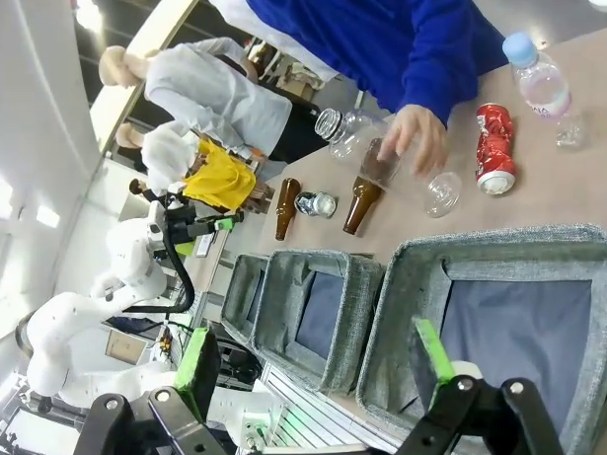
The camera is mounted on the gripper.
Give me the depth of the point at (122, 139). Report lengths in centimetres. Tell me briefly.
From where the picture was taken, the point at (122, 139) is about 239.3 cm away.
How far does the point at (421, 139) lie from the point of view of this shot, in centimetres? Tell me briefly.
The point at (421, 139) appears at a camera distance of 44.3 cm.
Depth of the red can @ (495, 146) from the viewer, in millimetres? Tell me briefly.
The camera is separated from the red can @ (495, 146) by 420 mm.
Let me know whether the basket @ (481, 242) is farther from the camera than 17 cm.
yep
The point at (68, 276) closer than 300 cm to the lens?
nope
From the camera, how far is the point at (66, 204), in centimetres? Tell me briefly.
The camera sees the point at (66, 204) at a depth of 441.6 cm.
